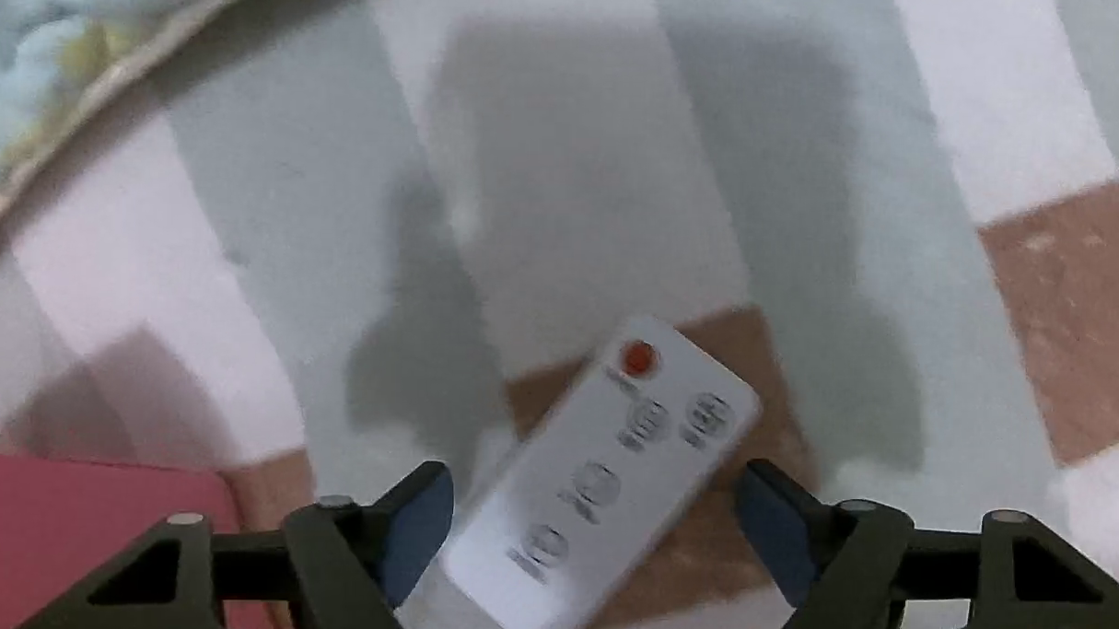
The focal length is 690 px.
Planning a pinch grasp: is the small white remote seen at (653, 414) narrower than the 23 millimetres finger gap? no
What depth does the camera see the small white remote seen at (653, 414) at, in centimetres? 16.3 centimetres, roughly.
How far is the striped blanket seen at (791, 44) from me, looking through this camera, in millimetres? Roughly 161 millimetres.
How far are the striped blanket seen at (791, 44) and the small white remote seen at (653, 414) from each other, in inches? 3.9 inches or so.
